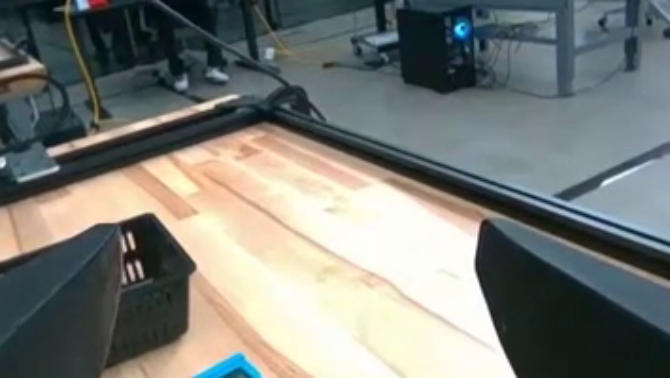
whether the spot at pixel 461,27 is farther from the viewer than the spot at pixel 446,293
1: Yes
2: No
1: Yes

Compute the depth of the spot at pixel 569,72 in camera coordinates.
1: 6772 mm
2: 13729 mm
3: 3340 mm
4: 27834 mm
3: 3340 mm

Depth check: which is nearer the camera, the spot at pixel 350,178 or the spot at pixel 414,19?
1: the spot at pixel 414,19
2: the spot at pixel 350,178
2: the spot at pixel 350,178

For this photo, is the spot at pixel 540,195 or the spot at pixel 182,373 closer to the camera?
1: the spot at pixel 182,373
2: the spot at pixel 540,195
1: the spot at pixel 182,373

